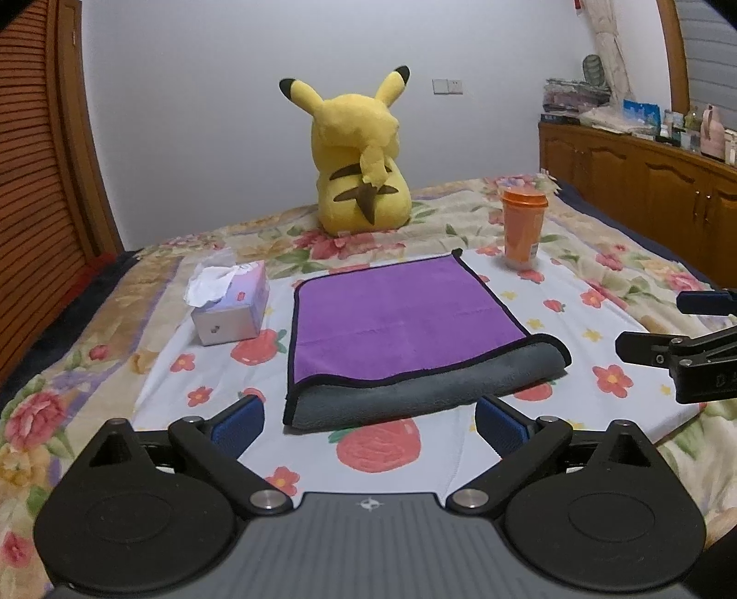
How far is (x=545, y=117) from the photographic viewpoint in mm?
1572

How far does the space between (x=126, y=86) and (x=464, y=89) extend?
6.010 feet

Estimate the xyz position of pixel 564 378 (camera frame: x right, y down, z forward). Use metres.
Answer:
(0.210, 0.064, 0.329)

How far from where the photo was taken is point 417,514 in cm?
5.6

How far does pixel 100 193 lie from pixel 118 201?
13.5 cm

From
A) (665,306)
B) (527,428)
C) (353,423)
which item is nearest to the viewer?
(527,428)

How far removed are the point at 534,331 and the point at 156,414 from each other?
474mm

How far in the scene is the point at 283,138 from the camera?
1.514m

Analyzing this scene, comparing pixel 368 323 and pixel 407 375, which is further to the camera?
pixel 368 323

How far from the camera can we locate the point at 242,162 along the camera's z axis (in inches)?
60.48

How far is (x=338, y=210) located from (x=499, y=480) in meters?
0.766

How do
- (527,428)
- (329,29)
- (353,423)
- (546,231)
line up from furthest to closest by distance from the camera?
(329,29) → (546,231) → (353,423) → (527,428)

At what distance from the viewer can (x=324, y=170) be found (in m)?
0.795

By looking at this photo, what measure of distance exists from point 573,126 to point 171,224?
224.3 cm

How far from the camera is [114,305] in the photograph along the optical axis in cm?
58.4

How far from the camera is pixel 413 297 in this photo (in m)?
0.500

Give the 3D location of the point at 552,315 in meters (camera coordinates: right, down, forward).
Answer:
(0.249, -0.005, 0.427)

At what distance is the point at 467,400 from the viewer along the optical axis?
1.059 feet

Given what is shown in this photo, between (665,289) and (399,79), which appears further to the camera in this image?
(399,79)

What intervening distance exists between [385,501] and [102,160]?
7.078 ft

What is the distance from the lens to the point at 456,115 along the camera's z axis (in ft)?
5.207

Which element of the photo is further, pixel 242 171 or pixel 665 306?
pixel 242 171

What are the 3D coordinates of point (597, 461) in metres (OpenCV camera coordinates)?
(0.056, 0.035, 0.067)
